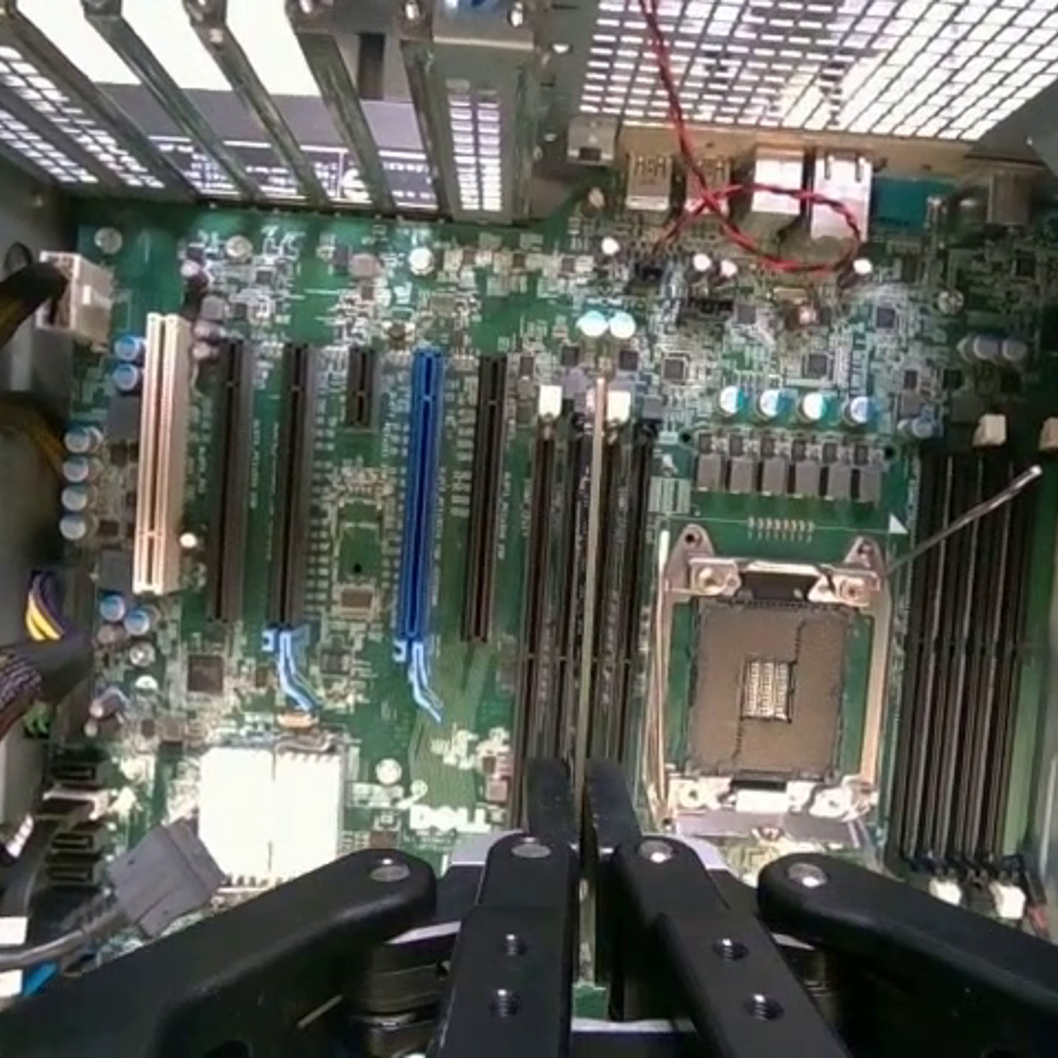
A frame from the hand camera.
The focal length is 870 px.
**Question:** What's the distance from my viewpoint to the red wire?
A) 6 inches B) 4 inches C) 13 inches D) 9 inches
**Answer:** D

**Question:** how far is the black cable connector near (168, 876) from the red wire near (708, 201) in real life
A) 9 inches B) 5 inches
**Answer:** A

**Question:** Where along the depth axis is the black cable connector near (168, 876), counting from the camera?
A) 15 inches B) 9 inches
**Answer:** B

